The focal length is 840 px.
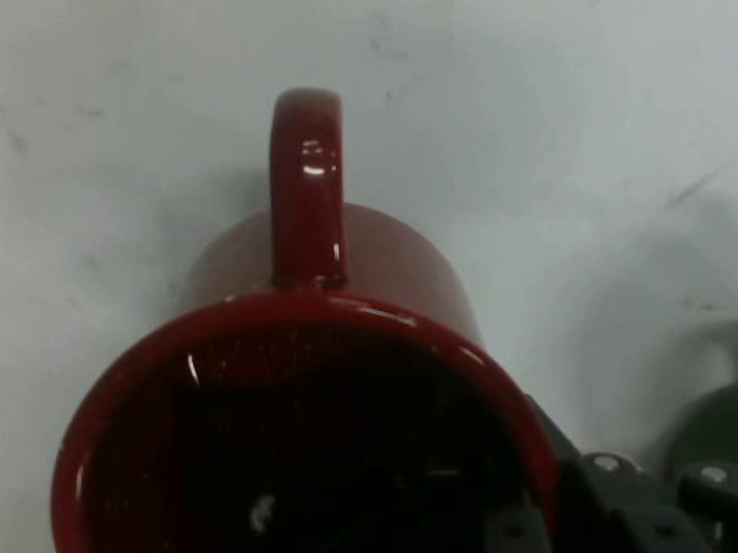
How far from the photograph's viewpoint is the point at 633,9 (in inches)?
9.48

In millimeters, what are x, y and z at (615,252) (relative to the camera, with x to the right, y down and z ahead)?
(75, -7, 261)

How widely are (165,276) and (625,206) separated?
0.474ft

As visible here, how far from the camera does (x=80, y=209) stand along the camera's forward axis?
268 millimetres

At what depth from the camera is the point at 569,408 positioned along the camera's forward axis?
0.905 ft

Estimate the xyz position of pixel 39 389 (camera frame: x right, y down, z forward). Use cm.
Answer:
(-11.1, 3.8, 28.6)

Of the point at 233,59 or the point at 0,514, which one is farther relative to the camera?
the point at 0,514

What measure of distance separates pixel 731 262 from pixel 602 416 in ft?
0.205

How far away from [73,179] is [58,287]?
36mm

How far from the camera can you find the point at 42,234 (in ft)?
0.891

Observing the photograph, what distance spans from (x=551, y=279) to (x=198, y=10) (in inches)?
5.25

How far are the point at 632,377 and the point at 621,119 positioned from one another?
82 millimetres

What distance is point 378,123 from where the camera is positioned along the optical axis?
0.837 ft

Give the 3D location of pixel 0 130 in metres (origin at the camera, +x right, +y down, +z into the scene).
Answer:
(-0.113, -0.045, 0.263)

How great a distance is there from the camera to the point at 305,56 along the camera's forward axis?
0.823 feet

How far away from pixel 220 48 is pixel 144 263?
72mm

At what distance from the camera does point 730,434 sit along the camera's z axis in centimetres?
27.3

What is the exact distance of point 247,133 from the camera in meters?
0.258

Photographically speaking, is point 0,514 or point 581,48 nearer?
point 581,48

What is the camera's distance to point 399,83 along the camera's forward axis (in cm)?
25.2
